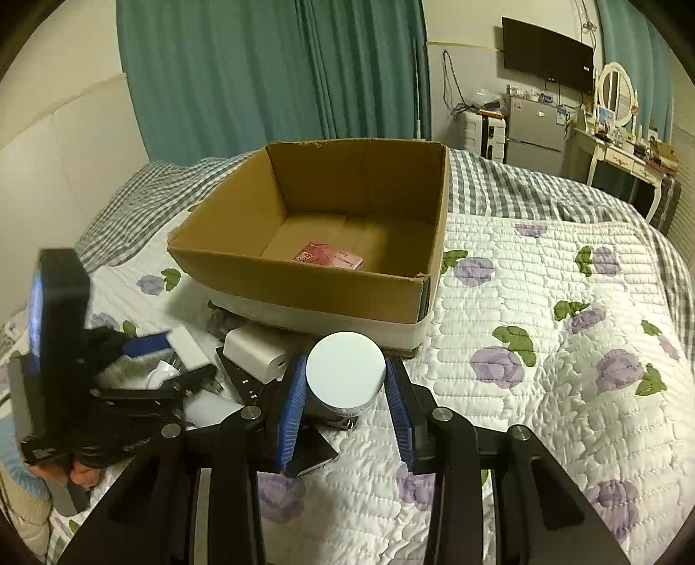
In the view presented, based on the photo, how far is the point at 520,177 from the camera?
40.8 cm

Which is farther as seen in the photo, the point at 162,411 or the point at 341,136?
the point at 341,136

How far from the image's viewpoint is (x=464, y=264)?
0.906 feet

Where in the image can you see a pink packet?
[329, 258]

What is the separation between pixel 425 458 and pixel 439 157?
263 mm

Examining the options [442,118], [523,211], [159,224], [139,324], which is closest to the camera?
[139,324]

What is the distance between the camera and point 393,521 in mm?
125

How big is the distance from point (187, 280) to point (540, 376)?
1.310ft

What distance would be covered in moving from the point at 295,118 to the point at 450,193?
177.5 cm

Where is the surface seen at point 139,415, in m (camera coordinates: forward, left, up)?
(0.107, 0.119, -0.075)

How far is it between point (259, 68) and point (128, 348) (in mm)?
1729

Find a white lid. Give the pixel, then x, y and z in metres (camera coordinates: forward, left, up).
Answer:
[345,370], at (0.108, 0.001, -0.036)

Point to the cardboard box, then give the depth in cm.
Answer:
(303, 282), 16.3 cm

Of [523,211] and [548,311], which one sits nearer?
[548,311]

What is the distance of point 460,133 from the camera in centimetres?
148.6

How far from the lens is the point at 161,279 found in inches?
11.95

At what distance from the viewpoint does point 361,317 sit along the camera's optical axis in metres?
0.175

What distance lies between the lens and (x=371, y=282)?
145 mm

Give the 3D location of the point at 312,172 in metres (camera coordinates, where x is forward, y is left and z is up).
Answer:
(0.310, 0.042, 0.133)

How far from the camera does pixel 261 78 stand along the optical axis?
4.064 ft
